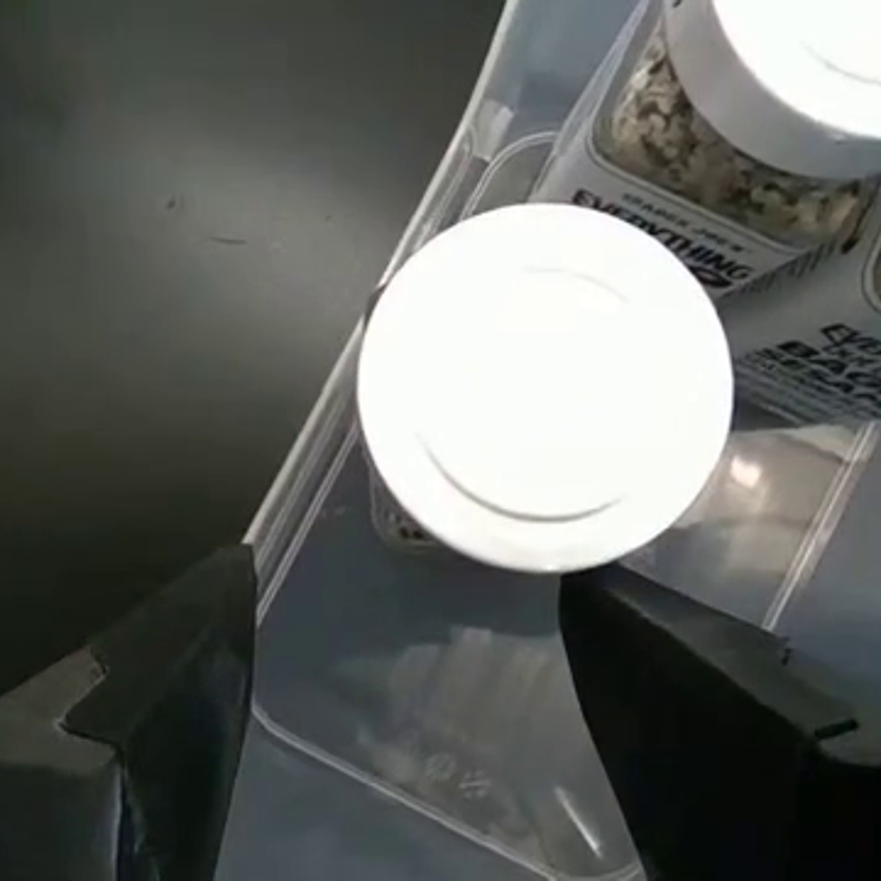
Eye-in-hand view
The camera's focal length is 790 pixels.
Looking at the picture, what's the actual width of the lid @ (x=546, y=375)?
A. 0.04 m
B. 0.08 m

A

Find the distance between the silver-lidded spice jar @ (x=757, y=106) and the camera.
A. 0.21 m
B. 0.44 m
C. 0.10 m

C

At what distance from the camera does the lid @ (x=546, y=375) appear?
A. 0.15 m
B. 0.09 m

B

